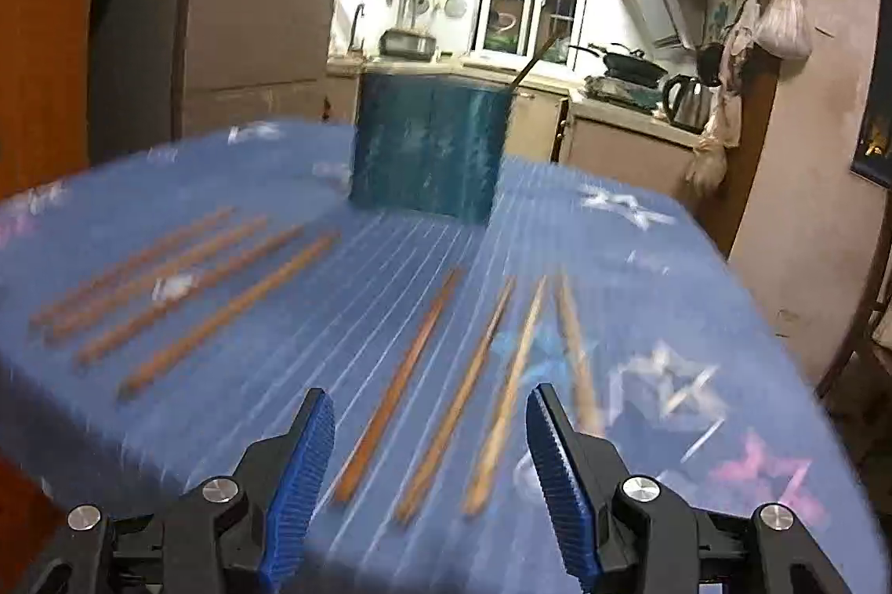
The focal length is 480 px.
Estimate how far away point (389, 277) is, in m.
0.356
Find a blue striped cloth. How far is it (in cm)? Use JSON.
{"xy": [508, 592], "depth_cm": 14.3}
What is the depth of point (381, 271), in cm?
36.3
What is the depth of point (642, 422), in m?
0.237
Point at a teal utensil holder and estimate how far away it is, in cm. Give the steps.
Pixel: (430, 144)
Edge pixels: (356, 129), (503, 151)
Span in the image = sqrt((503 - 356)^2 + (151 - 129)^2) = 149 px
Physical span ≈ 14.5 cm
Depth = focal length * physical span / span in the image = 480 * 14.5 / 149 = 46.7 cm
